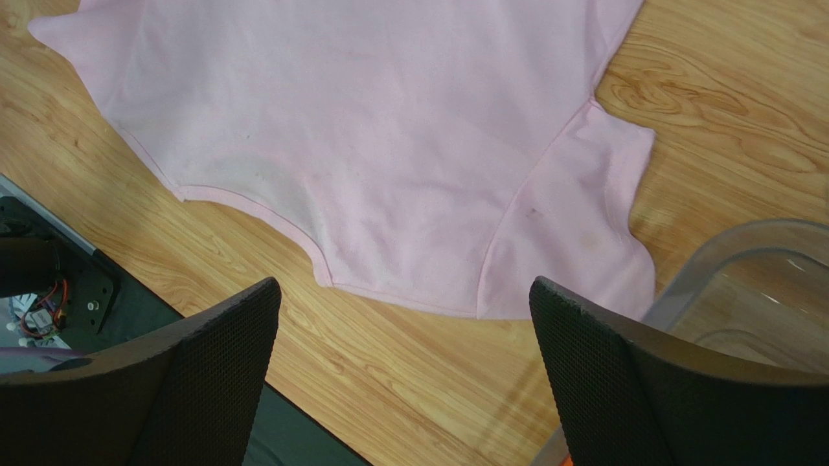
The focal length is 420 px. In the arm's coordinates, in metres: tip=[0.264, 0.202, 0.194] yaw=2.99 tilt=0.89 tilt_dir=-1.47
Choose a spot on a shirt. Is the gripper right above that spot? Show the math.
Shirt: at (388, 145)
Spot straight below the gripper: (480, 247)
Offset right in the image ~ -0.074 m
Offset up in the image ~ 0.082 m
Image right, in the arm's axes = (cos(yaw), sin(yaw)) = (cos(2.99), sin(2.99)) = (-0.989, 0.151)
Image up, in the arm's axes = (-sin(yaw), cos(yaw)) = (-0.151, -0.989)
Move = offset right * image right + offset up * image up = -0.074 * (-0.989, 0.151) + 0.082 * (-0.151, -0.989) = (0.061, -0.092) m
Goal = tip + move = (0.264, 0.202) + (0.061, -0.092) = (0.325, 0.110) m
Length of the move = sqrt(0.061**2 + (-0.092)**2) = 0.110 m
Lined up (within 0.02 m)? 0.110 >= 0.02, so no
